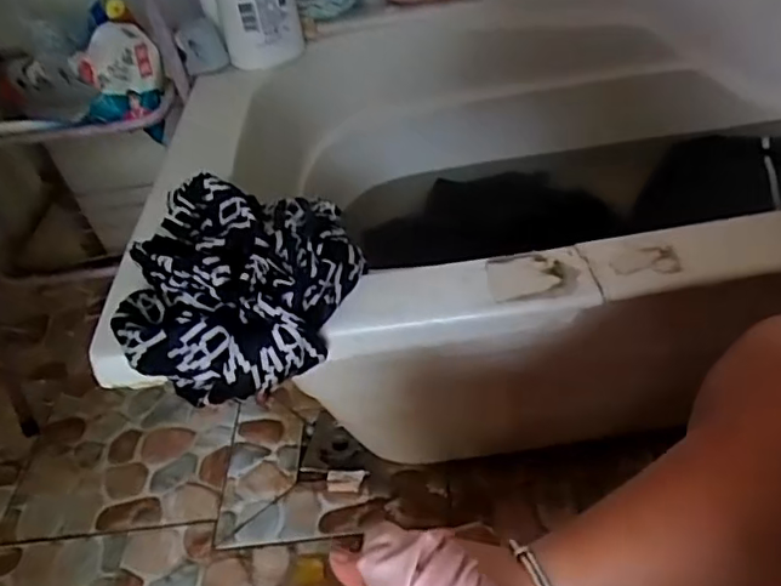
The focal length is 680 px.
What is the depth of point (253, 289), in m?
0.46
